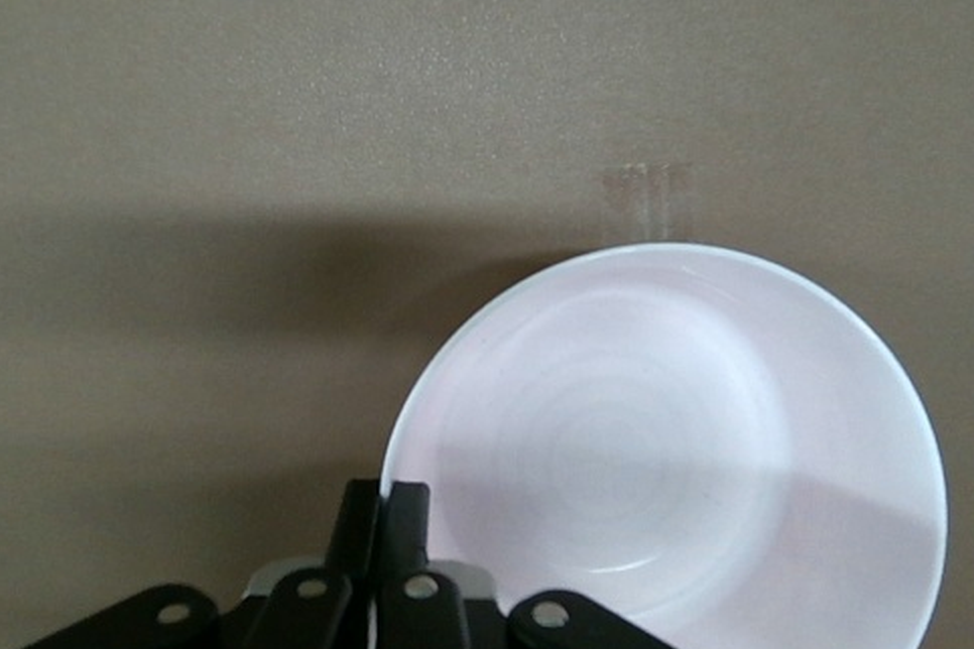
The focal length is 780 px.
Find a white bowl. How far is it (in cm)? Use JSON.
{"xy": [666, 434], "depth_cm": 19.5}
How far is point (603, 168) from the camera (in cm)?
19.4
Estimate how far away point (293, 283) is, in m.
0.196
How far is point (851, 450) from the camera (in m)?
0.170
